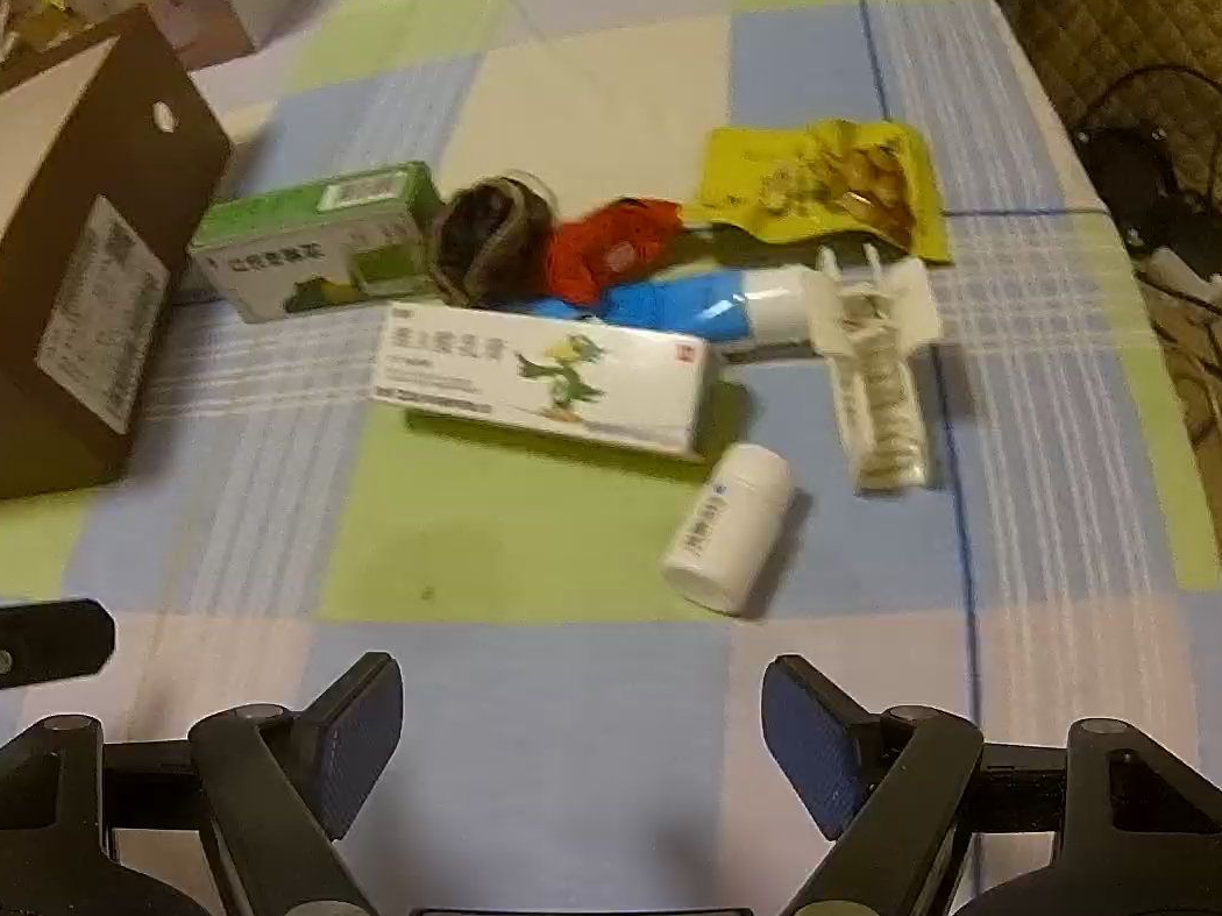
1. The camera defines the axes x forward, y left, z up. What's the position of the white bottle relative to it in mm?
(245, -42, -18)
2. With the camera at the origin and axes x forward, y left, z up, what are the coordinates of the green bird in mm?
(286, 7, 28)
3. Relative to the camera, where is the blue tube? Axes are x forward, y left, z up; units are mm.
(303, -38, 55)
